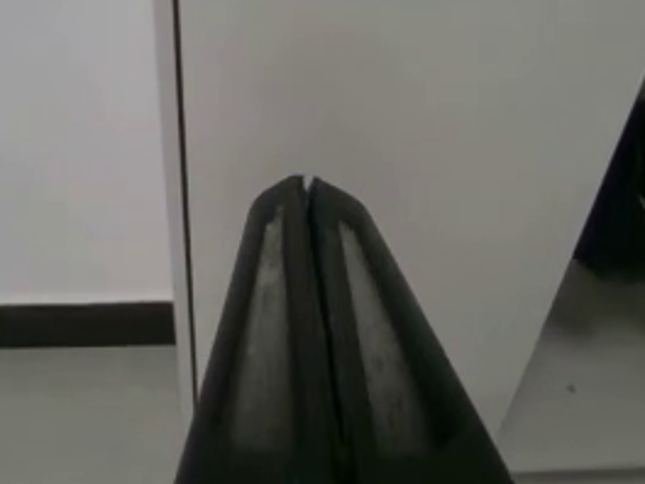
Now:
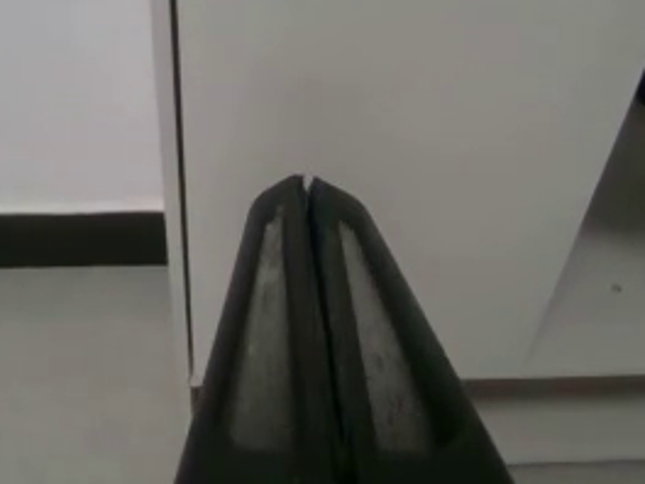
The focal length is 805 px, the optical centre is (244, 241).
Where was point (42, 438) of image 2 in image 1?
out of view
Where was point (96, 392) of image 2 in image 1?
[115, 469]
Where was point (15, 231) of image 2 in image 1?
[41, 318]
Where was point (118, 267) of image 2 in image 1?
[133, 347]
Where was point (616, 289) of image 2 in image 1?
[572, 388]
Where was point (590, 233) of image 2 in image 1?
[551, 333]
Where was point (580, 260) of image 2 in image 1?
[541, 359]
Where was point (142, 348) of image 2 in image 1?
[156, 427]
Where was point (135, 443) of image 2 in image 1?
out of view
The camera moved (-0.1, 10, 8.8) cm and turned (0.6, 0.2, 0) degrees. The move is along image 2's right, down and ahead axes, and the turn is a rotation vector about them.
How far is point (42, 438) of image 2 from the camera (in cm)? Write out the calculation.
Match in image 1: out of view, so can't triangulate
Estimated depth: about 66.5 cm
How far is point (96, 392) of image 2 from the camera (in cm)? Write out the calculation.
Match in image 1: (115, 469)
Lens distortion: small
With the camera's turn undone = (115, 469) rotated by (-0.6, -0.2, 0) degrees = (112, 478)
Shift in y = 478 - 392 = 86 px
Pixels from centre = 478 - 241 = 237 px
Depth = (focal length * move down - pixels from centre * move ahead) / shift = (805 * 10 - 237 * 8.8) / 86 = (8050 - 2085.6) / 86 = 5964.4 / 86 = 69.4 cm
